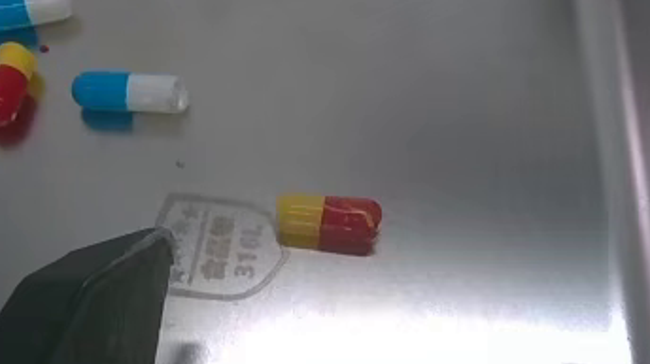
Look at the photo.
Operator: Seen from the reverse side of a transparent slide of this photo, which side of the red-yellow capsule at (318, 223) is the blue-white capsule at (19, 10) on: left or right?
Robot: right
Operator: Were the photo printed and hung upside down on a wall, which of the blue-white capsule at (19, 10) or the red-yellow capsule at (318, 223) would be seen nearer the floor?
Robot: the blue-white capsule
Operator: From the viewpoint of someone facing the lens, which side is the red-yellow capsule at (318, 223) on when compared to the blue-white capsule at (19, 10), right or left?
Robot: left
